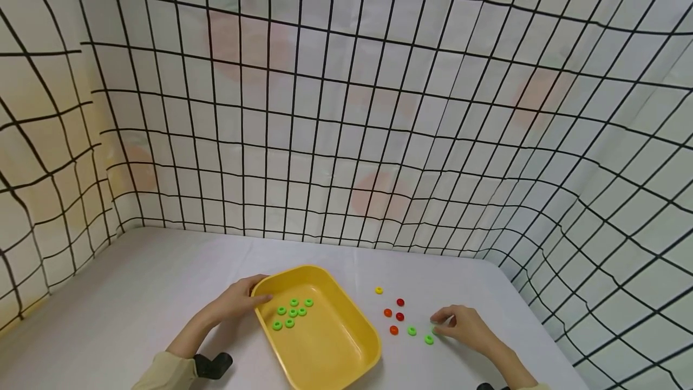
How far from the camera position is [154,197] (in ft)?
2.09

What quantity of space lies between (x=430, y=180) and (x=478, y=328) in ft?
1.12

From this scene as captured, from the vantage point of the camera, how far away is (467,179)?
2.055ft

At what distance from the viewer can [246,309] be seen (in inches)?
17.46

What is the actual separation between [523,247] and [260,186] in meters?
0.73

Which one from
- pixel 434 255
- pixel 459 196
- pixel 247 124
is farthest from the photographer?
pixel 434 255

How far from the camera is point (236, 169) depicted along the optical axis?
1.973 feet

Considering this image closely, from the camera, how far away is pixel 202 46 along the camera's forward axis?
1.541ft

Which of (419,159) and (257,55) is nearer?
(257,55)

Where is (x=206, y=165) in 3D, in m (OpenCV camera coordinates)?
(-0.307, -0.077, 0.596)

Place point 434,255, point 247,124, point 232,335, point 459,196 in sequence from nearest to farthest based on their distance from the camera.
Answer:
1. point 232,335
2. point 247,124
3. point 459,196
4. point 434,255

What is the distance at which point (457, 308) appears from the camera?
504 mm

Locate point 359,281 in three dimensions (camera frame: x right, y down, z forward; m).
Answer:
(0.045, 0.227, 0.628)

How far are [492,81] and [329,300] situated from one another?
0.58 metres

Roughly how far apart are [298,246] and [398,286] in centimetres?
28.0

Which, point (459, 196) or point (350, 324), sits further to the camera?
point (459, 196)

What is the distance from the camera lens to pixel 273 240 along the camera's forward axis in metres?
0.70

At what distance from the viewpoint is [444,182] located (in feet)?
2.06

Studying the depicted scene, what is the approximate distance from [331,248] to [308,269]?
17.0 cm

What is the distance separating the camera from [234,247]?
653 mm

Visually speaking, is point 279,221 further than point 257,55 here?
Yes

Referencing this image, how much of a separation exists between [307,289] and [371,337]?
168 millimetres

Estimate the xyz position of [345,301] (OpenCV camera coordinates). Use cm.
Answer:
(0.8, 22.7, 50.5)
